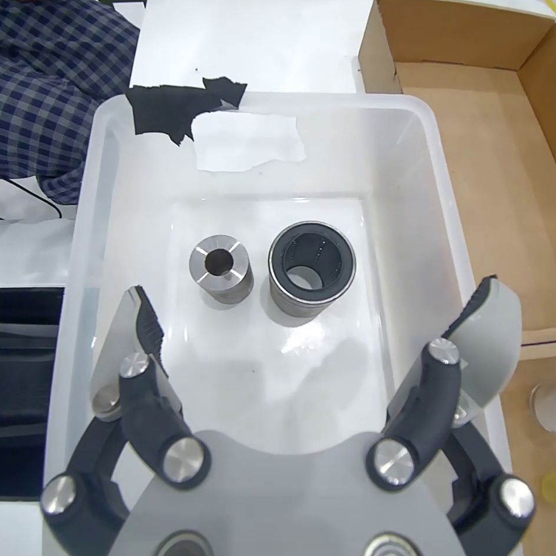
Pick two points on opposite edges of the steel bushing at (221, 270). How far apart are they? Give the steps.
True size ≈ 3.7 cm
Endpoints: (205, 290), (243, 245)
Size in pixels = √((243 - 205)² + (290 - 245)²) = 59 px
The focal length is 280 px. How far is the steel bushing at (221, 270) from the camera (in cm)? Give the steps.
Depth = focal length · true size / size in pixels = 280 · 3.7 / 59 = 17.6 cm
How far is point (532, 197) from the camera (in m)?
0.268
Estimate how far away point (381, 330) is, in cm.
22.5
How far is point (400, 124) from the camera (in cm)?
17.5
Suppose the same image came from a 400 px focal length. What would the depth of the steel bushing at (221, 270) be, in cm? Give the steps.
Depth = focal length · true size / size in pixels = 400 · 3.7 / 59 = 25.1 cm
